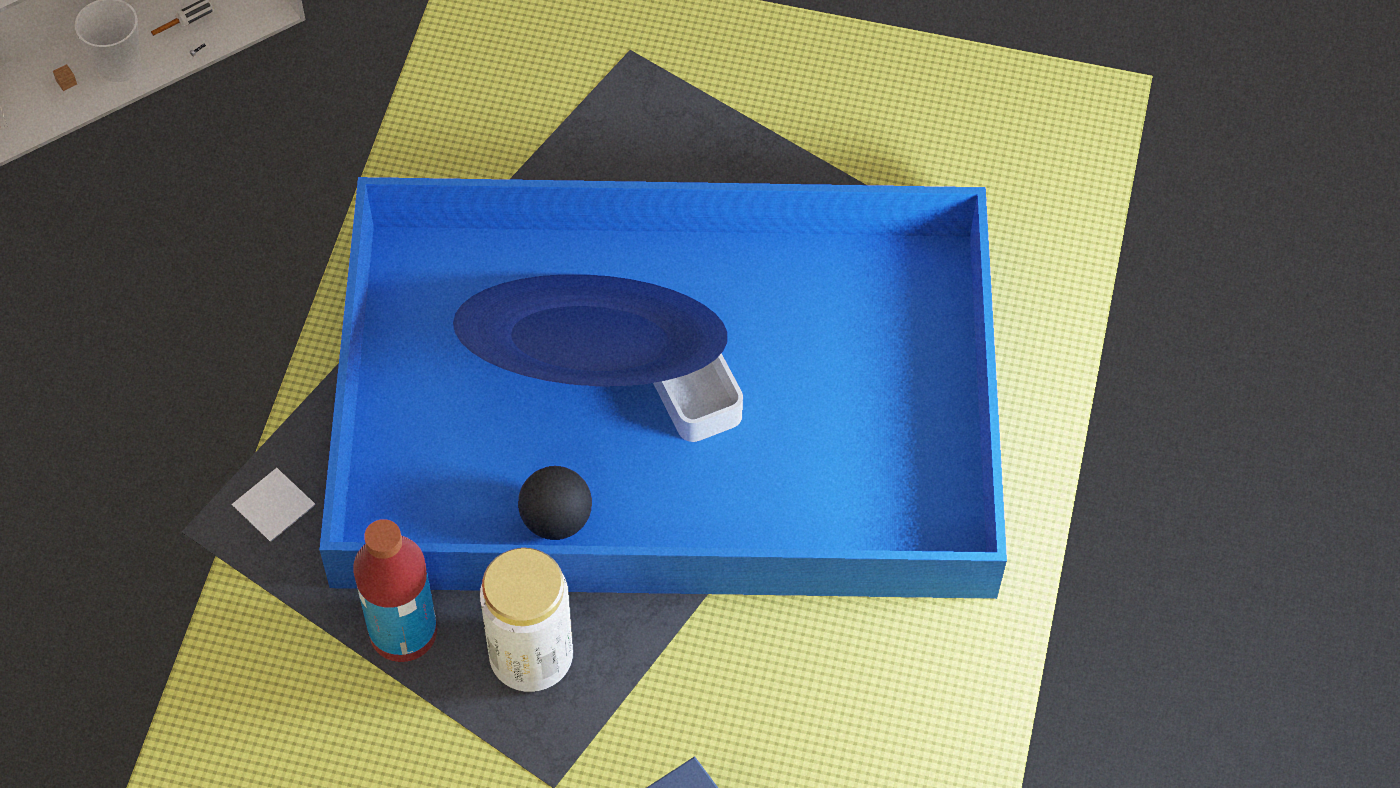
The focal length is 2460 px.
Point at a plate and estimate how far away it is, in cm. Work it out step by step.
Position in the image: (590, 330)
Edge pixels: (454, 330), (726, 330)
Size in the image = 726 - 454 = 272 px
Real size: about 25.2 cm
Depth = focal length * real size / size in the image = 2460 * 25.2 / 272 = 227.9 cm
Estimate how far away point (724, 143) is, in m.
2.468
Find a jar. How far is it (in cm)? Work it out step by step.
Position in the image: (527, 619)
Edge pixels: (484, 623), (569, 615)
Size in the image = sqrt((569 - 484)^2 + (623 - 615)^2) = 85 px
Real size: about 7.1 cm
Depth = focal length * real size / size in the image = 2460 * 7.1 / 85 = 205.5 cm
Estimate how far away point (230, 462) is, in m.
3.176
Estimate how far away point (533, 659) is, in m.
2.097
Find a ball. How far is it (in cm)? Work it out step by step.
Position in the image: (555, 502)
Edge pixels: (518, 503), (591, 503)
Size in the image = 591 - 518 = 73 px
Real size: about 6.5 cm
Depth = focal length * real size / size in the image = 2460 * 6.5 / 73 = 219.0 cm
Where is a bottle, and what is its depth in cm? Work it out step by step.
Position in the image: (395, 593)
Edge pixels: (360, 597), (428, 583)
Size in the image = sqrt((428 - 360)^2 + (597 - 583)^2) = 69 px
Real size: about 5.8 cm
Depth = focal length * real size / size in the image = 2460 * 5.8 / 69 = 206.8 cm
